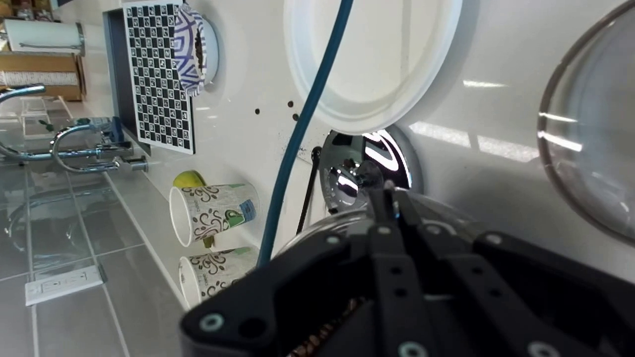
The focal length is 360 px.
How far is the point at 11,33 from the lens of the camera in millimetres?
1797

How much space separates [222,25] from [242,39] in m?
0.076

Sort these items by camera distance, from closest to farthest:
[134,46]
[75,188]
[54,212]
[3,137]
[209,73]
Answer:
[209,73] → [134,46] → [54,212] → [75,188] → [3,137]

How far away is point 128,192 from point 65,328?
1.850 ft

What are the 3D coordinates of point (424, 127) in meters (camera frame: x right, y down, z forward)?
(0.088, -0.045, 0.310)

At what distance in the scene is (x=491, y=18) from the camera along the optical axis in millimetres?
251

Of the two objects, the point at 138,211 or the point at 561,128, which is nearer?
the point at 561,128

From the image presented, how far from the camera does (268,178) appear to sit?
1.758 feet

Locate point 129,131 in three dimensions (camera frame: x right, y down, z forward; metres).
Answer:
(-0.706, -0.179, 1.346)

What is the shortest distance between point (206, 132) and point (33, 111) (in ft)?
5.851

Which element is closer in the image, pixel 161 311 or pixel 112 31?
pixel 161 311

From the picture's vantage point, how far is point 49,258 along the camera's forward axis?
2.455ft

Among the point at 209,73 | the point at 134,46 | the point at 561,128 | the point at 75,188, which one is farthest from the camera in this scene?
the point at 75,188

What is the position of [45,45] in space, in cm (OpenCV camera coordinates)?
(-144.1, -70.7, 191.0)

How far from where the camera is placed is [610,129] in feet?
0.665

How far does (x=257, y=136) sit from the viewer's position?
0.545 meters

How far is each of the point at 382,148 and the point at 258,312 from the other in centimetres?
25.5

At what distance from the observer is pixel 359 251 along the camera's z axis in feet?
0.410

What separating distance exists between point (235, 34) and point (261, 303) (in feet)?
1.764

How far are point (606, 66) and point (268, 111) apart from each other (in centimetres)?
38.5

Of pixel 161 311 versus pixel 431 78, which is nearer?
pixel 431 78

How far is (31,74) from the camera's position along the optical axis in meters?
2.031

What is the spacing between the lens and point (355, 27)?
1.147 feet
